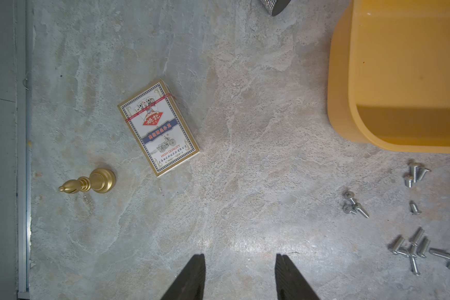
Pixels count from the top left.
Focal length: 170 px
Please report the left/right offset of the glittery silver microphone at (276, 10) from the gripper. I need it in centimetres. Roughly 3.7 centimetres right.
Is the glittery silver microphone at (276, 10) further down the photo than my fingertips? Nope.
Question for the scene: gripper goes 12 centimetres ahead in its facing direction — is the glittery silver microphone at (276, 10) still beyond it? yep
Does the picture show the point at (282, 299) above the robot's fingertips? Nope.
